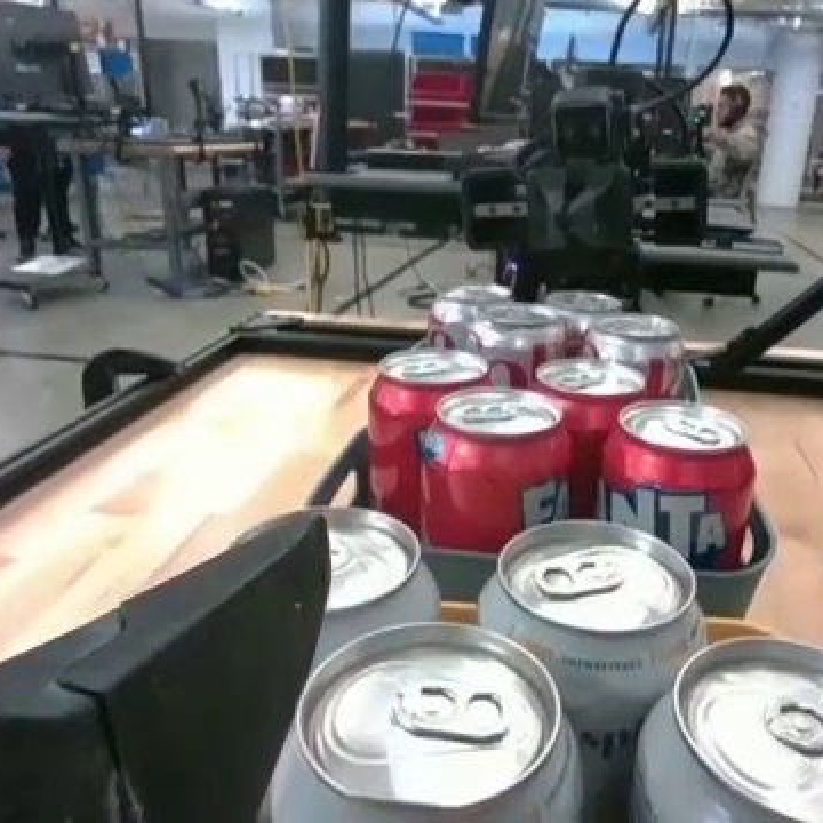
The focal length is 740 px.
Along the tool axis, the silver-grey can near (771, 739) sits beyond the tool tip by 0.03 m.
I need to move sideways to line up with the silver-grey can near (771, 739), and the move is 0.04 m to the right.
